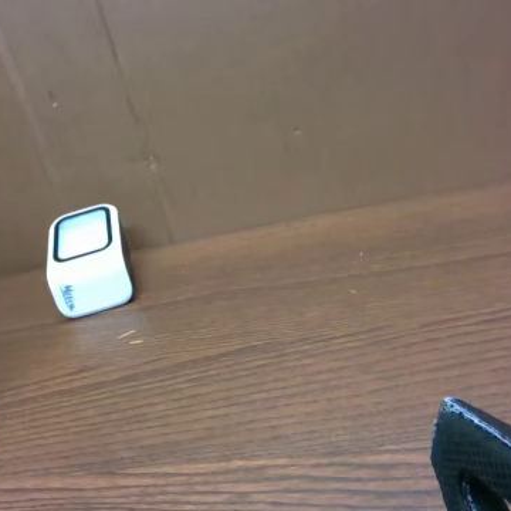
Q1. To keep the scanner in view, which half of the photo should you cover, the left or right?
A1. right

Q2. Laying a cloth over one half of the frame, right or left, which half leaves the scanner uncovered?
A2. right

